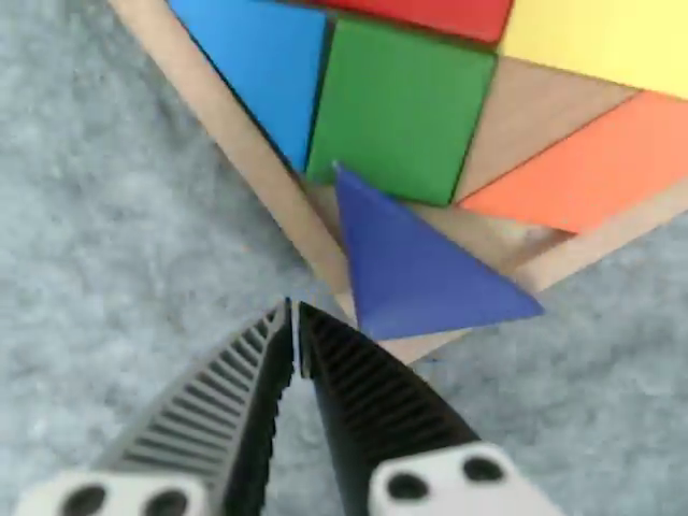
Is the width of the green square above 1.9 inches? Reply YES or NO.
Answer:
NO
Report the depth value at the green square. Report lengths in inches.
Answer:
4.1 inches
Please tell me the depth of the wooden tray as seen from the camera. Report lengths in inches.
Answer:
4.9 inches
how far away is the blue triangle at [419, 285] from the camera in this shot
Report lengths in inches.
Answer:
4.5 inches
